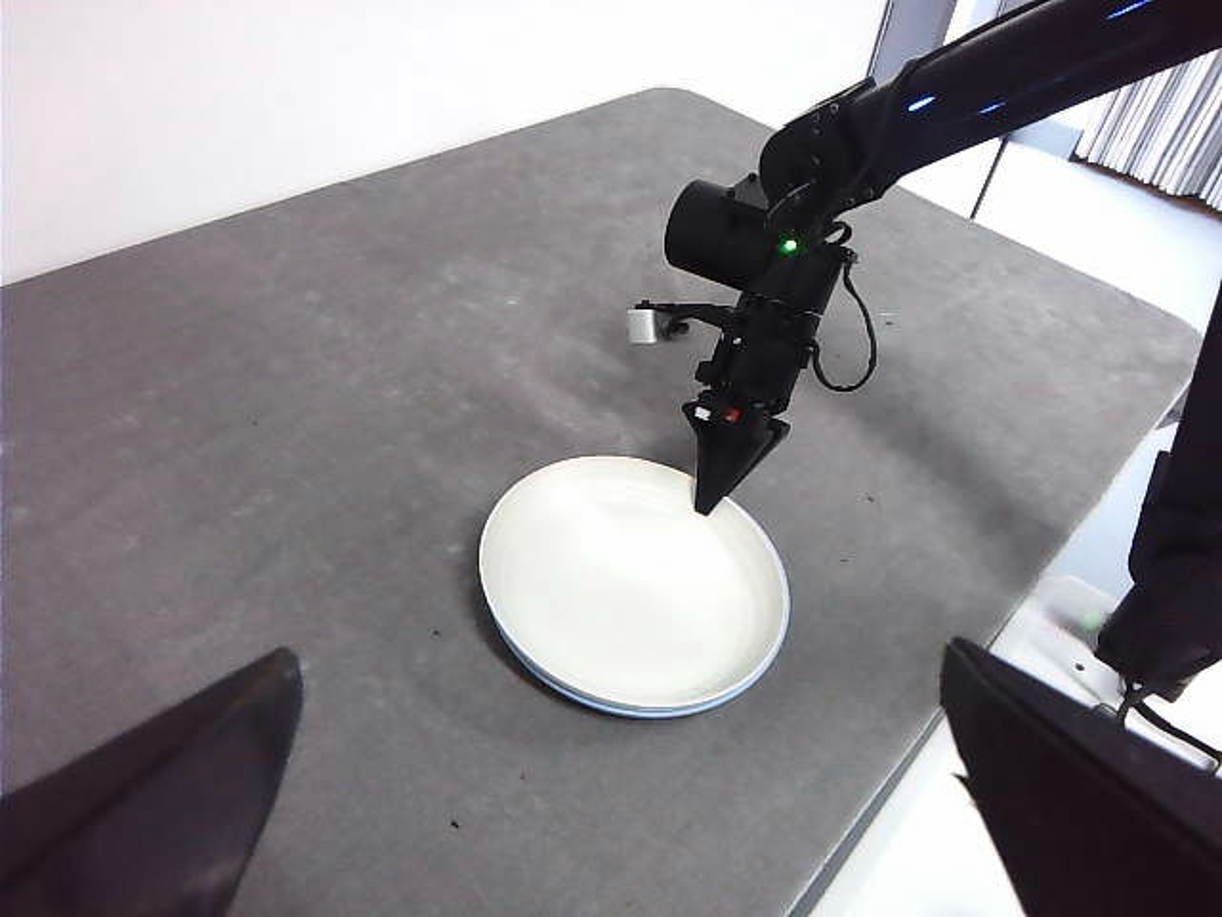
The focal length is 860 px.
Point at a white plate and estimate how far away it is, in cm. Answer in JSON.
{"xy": [642, 602], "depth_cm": 57.5}
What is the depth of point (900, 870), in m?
0.48
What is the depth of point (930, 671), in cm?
57.5
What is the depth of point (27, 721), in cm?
47.7
